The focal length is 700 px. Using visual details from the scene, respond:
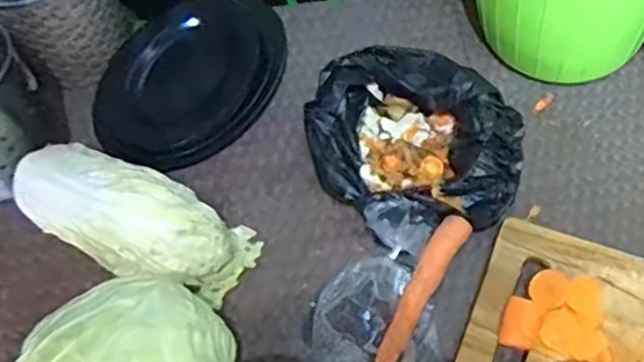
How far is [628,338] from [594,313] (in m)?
0.035

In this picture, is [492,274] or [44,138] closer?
[492,274]

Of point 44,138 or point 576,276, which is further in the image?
point 44,138

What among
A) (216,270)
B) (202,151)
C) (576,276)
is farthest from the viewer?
(202,151)

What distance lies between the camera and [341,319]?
1.978 ft

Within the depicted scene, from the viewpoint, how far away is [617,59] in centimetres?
68.7

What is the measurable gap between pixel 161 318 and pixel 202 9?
1.269ft

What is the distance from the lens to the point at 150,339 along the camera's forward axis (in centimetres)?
54.8

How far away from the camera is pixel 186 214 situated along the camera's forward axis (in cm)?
62.2

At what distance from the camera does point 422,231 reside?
2.091 ft

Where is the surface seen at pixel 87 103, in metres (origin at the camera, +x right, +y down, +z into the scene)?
(-0.242, -0.083, 0.806)

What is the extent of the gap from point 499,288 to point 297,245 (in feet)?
0.640

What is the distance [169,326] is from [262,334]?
0.315 feet

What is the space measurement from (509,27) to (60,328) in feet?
1.535

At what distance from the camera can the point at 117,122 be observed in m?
0.763

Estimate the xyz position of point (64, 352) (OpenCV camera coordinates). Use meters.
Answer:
(-0.178, 0.122, 0.550)

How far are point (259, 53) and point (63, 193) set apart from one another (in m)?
0.245

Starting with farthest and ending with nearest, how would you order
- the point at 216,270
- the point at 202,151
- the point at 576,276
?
the point at 202,151, the point at 216,270, the point at 576,276

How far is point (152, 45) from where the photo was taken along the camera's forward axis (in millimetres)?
795

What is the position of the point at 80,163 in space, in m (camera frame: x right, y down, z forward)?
(-0.205, -0.017, 0.668)

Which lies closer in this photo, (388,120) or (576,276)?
(576,276)

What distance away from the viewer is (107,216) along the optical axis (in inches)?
24.98

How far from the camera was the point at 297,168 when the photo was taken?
28.38 inches
